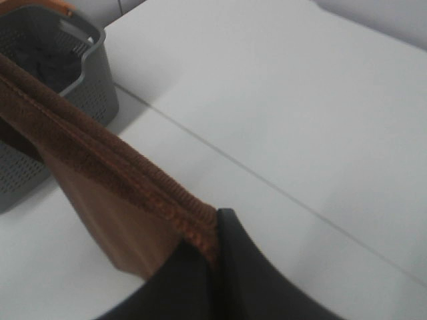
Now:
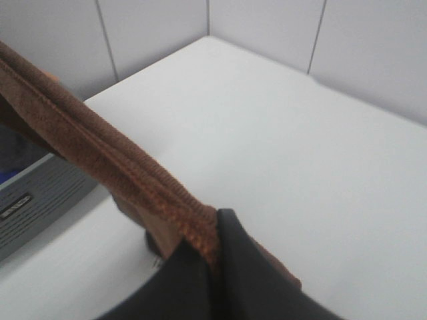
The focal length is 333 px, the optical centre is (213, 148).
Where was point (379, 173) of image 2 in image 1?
[373, 92]
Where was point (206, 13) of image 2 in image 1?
out of view
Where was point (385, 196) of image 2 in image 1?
[378, 112]
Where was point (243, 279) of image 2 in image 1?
on the gripper
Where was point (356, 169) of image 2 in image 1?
[352, 90]
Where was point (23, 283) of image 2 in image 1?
[60, 199]
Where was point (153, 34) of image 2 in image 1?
out of view
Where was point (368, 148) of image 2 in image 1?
[363, 70]
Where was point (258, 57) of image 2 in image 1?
out of view
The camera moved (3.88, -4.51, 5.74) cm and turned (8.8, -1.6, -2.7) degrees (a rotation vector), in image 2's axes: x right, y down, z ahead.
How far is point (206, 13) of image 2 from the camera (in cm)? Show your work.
Same point in image 1: out of view, so can't triangulate
Depth ≈ 112.5 cm
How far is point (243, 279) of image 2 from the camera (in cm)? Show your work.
Same point in image 1: it moves with the camera, so can't triangulate
Depth ≈ 7.5 cm
